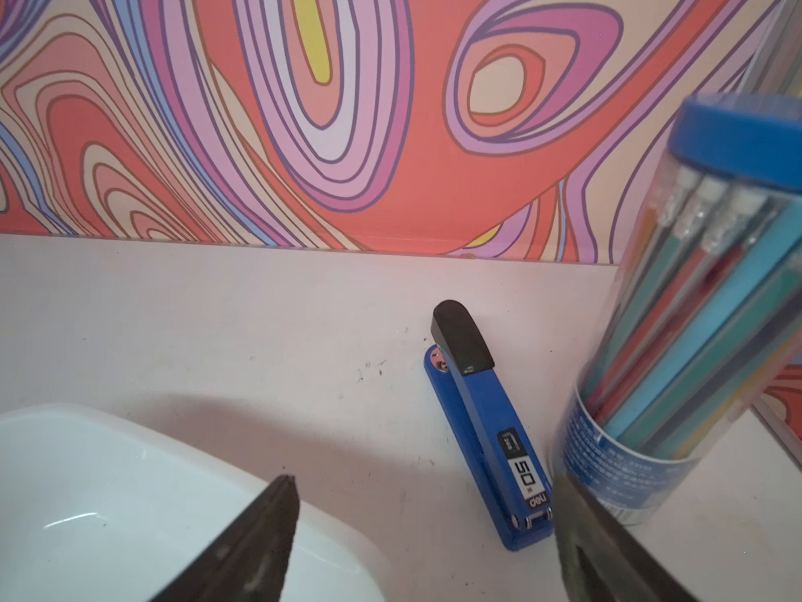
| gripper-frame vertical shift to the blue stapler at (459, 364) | 5.4 cm down. |
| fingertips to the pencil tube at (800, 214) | 10.3 cm to the right, 6.6 cm up and 3.2 cm forward. |
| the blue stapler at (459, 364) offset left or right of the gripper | 2.0 cm to the right. |
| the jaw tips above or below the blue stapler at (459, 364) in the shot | Below. |
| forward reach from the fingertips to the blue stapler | 12.9 cm. |
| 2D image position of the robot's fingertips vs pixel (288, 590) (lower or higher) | Higher. |
